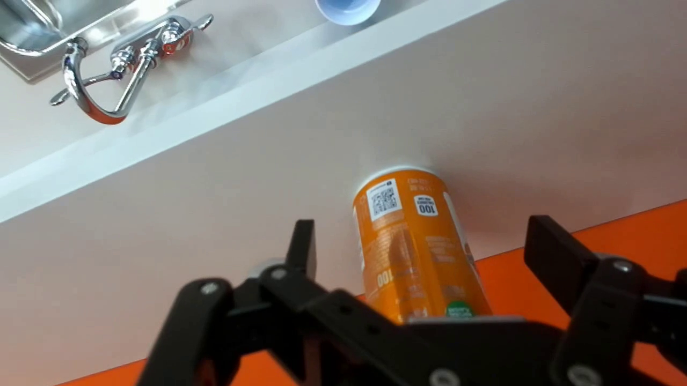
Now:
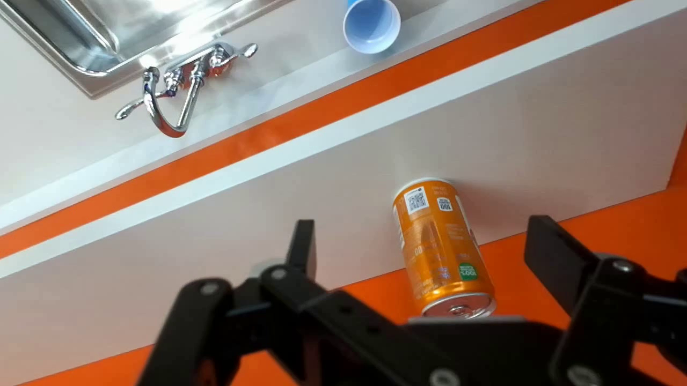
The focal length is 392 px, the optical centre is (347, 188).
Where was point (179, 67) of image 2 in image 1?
[129, 46]
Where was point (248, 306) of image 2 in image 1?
on the gripper
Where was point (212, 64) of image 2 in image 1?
[164, 40]
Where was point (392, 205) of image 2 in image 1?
[351, 205]
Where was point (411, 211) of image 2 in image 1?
[375, 216]
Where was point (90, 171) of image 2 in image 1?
[35, 167]
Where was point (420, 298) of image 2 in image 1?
hidden
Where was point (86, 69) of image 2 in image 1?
[17, 47]
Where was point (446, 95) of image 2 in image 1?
[424, 26]
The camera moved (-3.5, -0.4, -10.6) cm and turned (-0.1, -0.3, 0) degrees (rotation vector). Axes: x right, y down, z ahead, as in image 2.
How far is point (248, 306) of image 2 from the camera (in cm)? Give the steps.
Same point in image 1: it moves with the camera, so can't triangulate
Depth ≈ 10.8 cm
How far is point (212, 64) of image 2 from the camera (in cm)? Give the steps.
Same point in image 1: (164, 40)
Lens distortion: small
Corrected for the turn = (164, 40) rotated by (0.1, 0.3, 0) degrees = (166, 40)
Parallax in x = 166 - 212 = -46 px
Pixels from centre = 166 - 347 = -181 px
Depth = (focal length * move right - pixels from centre * move ahead) / parallax = (392 * (-3.5) - (-181) * (-10.6)) / (-46) = (-1372 - 1918.6) / (-46) = -3290.6 / (-46) = 71.5 cm
